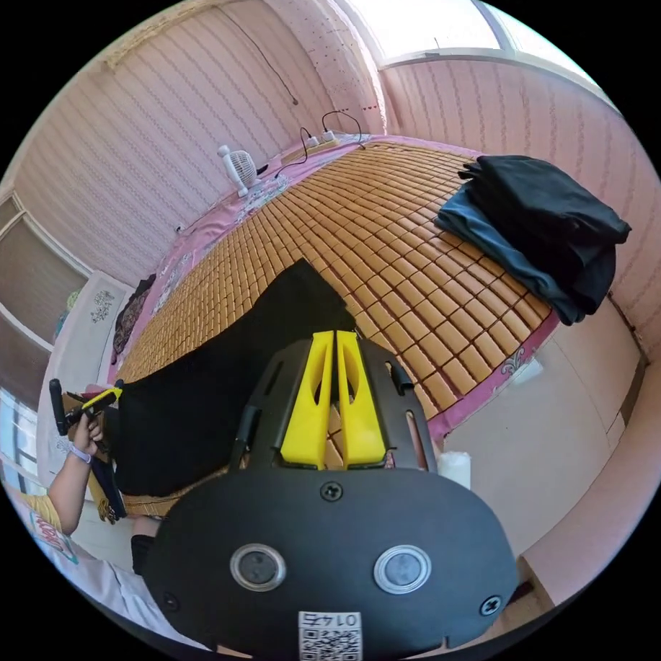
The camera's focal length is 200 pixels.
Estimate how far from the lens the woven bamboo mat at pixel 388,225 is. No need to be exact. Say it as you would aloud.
fourteen inches
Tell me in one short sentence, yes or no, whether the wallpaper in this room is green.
No, the wallpaper is pink.
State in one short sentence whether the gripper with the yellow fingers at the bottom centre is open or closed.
The gripper is nearly closed, with only a narrow gap between its fingers.
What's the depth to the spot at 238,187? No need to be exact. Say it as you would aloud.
thirty-six inches
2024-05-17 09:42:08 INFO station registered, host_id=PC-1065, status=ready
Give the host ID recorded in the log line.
PC-1065
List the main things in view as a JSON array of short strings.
["gripper with yellow fingers", "tiled bamboo mat", "black garment laid flat", "stack of folded dark clothes", "small white fan", "power strip with plugs", "pink wallpaper", "window", "person's arm", "second gripper held in a hand", "QR code label"]
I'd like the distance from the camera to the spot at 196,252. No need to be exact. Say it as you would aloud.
thirty-four inches
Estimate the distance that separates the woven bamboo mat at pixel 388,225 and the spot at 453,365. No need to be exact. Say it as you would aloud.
eleven inches
